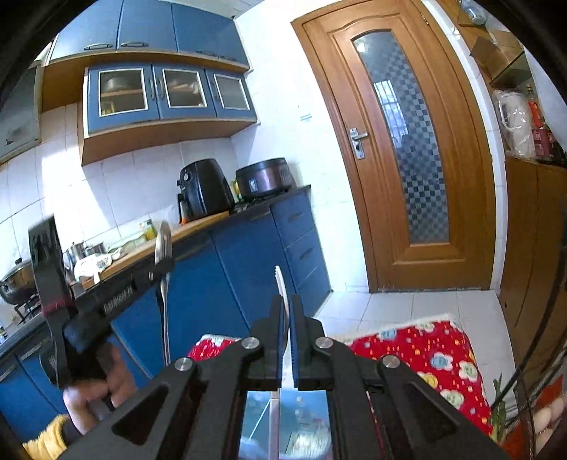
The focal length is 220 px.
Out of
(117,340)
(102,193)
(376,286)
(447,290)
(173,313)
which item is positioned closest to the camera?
(117,340)

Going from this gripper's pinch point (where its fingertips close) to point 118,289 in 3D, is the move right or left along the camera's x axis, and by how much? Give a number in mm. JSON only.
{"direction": "left", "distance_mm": 123}

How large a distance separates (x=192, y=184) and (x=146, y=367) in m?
0.797

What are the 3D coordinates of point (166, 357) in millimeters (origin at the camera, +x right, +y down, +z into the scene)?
(-143, 137, 211)

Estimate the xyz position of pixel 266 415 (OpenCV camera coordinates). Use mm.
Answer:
(-17, 165, 163)

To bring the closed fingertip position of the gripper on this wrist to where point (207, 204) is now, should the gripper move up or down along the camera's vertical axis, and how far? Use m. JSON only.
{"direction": "up", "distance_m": 0.226}

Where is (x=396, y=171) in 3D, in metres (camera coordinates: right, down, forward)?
(0.612, -0.405, 1.022)

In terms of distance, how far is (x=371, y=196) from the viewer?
1.156 metres

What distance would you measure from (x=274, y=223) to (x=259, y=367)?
101.7cm

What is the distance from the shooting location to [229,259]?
837 mm

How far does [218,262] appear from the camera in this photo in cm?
79.2

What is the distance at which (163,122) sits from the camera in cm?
78.0

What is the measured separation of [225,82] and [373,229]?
132.8 cm

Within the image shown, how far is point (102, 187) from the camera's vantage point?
786 millimetres

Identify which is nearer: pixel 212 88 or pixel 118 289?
pixel 118 289

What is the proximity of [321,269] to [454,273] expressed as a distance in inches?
35.22

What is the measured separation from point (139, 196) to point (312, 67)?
4.095ft

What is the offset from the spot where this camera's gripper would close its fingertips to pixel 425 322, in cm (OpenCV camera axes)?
(25.3, 10.2, 18.4)

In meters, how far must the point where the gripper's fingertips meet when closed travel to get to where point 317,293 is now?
1.322

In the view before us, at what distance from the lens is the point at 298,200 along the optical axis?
4.153 feet

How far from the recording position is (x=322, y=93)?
102.6 centimetres

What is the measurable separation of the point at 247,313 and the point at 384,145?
1097 millimetres

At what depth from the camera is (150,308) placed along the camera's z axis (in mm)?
557

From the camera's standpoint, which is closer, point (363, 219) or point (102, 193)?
point (102, 193)

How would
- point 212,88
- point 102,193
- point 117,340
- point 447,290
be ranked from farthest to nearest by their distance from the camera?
point 447,290 > point 212,88 > point 102,193 > point 117,340

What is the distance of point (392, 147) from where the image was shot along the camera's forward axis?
38.50 inches

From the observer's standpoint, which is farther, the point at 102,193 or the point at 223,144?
the point at 223,144
